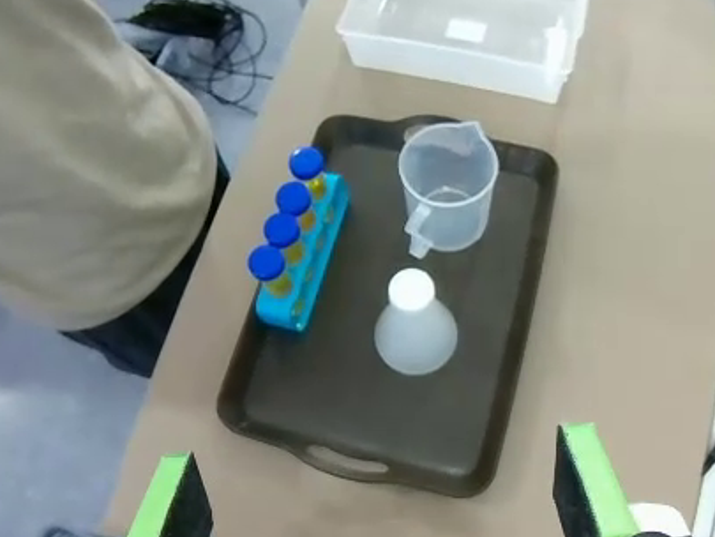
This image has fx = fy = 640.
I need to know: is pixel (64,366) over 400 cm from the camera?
No
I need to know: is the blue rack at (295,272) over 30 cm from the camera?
Yes
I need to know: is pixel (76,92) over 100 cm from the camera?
No
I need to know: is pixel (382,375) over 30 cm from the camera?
Yes
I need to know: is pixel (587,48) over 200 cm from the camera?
No
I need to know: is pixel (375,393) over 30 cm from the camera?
Yes
